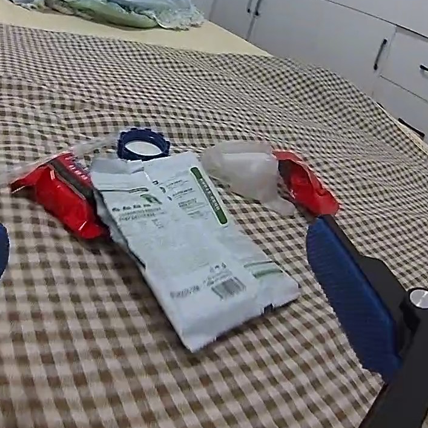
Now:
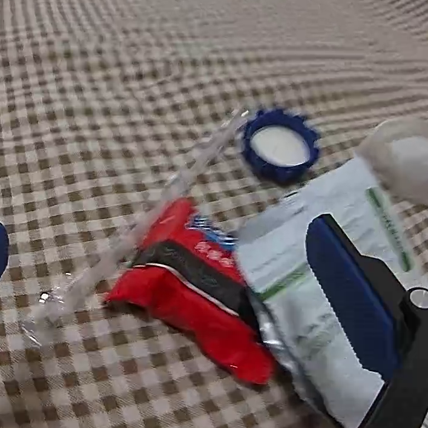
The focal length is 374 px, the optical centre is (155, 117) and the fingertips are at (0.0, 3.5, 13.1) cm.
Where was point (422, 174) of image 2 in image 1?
[245, 172]
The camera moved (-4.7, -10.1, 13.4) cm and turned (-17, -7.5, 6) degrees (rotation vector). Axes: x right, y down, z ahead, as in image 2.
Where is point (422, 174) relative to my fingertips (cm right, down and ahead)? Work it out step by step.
In image 1: (245, 172)
Lens distortion: too large to triangulate
Estimated depth ≈ 20.5 cm
Right of the camera ≈ 18.3 cm
Down from the camera ≈ 3.9 cm
From the fingertips = (right, down, depth) − fingertips = (18.3, 3.9, 20.5) − (0.0, 3.5, 13.1) = (18.3, 0.4, 7.4) cm
Between the fingers? no
